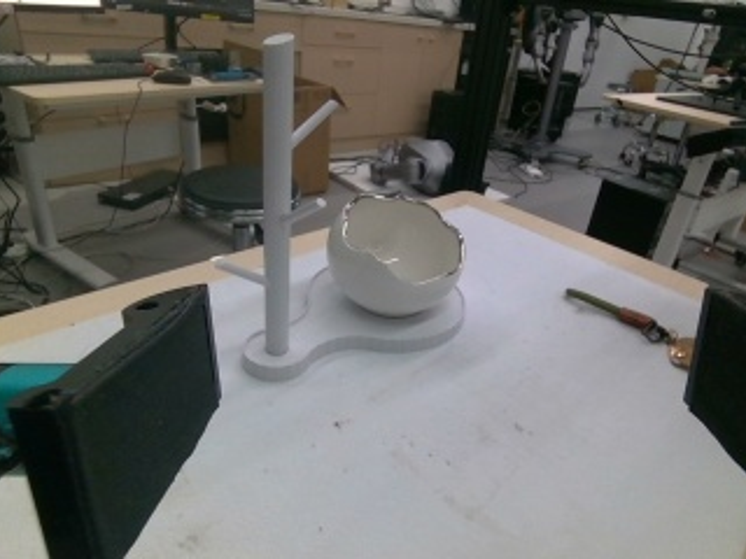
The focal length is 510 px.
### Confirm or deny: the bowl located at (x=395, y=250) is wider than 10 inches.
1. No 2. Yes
1

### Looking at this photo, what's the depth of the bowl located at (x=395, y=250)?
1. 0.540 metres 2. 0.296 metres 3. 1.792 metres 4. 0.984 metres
1

